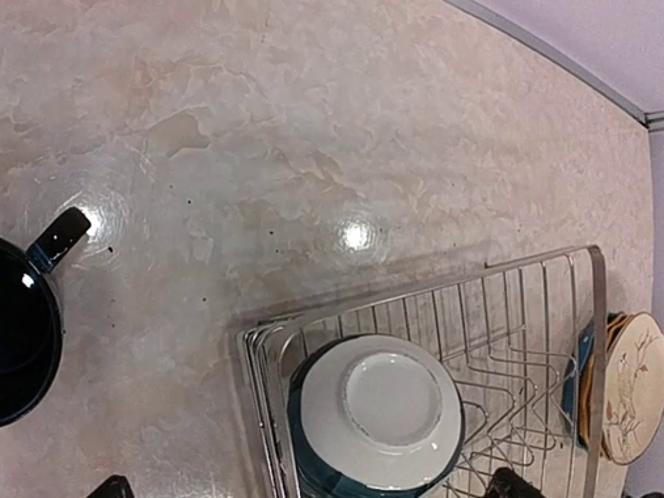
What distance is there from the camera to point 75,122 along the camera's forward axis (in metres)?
0.254

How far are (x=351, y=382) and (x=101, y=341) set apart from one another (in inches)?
6.18

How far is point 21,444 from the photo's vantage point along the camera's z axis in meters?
0.229

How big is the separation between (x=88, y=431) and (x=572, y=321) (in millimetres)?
530

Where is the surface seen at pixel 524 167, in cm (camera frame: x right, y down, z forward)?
(20.9, -9.0, 47.0)

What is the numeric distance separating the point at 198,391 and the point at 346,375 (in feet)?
0.380

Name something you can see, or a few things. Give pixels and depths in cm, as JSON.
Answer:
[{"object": "dark teal bowl", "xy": [377, 420], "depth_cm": 22.3}]

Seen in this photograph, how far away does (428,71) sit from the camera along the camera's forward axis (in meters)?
0.402

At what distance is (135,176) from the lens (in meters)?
0.274

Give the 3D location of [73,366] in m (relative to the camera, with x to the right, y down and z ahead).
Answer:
(-0.160, 0.072, 0.250)

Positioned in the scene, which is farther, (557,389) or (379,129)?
(557,389)

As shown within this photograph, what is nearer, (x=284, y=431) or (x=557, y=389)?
(x=284, y=431)

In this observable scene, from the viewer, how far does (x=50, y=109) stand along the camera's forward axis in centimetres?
24.5

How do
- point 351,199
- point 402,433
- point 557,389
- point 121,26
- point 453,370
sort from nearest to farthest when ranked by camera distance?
point 402,433, point 121,26, point 351,199, point 453,370, point 557,389

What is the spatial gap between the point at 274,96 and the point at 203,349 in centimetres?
18.5

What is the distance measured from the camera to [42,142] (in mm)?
243

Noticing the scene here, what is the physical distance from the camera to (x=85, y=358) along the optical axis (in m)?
0.254

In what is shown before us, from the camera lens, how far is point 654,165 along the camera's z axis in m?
0.742
